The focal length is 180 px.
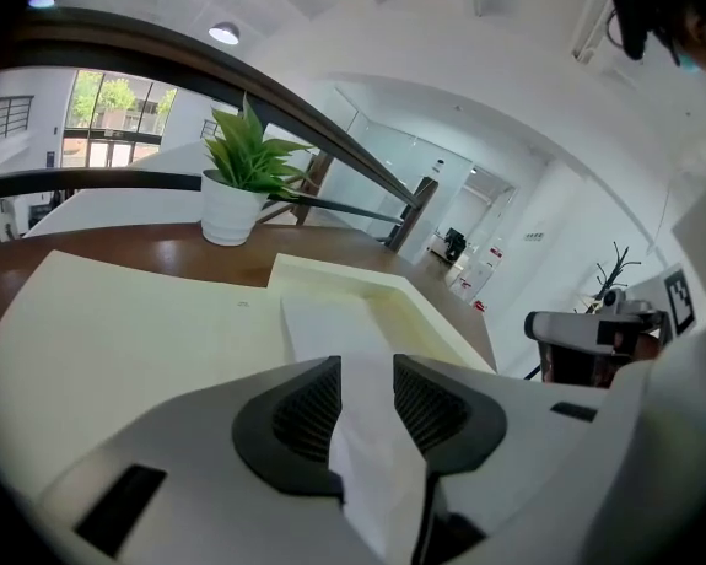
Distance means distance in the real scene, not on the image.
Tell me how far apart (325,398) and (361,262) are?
15.93 inches

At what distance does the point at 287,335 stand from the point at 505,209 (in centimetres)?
376.9

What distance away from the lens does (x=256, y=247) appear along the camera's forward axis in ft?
0.990

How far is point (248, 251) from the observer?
283mm

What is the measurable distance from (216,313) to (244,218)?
0.151 meters

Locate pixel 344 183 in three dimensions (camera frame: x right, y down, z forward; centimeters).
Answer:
(-20.3, -209.3, 362.0)

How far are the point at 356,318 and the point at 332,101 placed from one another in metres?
4.173

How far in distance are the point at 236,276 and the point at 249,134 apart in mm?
186

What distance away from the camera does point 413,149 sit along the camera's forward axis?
3021 mm

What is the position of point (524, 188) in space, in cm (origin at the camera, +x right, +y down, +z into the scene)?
(291.9, -156.7, 218.5)

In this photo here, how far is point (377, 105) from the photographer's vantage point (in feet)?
9.501

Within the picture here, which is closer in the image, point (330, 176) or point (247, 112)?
point (247, 112)

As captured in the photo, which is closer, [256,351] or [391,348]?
[256,351]

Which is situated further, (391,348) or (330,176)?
(330,176)

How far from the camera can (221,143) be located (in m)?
0.169

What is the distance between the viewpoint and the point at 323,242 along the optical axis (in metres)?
0.462

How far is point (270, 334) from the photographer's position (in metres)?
0.188

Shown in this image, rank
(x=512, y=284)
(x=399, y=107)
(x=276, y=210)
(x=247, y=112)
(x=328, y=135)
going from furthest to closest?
1. (x=399, y=107)
2. (x=276, y=210)
3. (x=512, y=284)
4. (x=328, y=135)
5. (x=247, y=112)

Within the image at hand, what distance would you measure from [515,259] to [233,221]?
2.712 metres

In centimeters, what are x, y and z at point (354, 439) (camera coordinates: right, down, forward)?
(-0.1, 13.6, 13.6)

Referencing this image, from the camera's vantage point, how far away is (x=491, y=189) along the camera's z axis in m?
2.961

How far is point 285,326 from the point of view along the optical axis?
0.206 metres

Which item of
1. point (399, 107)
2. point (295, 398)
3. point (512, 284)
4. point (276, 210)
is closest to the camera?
point (295, 398)
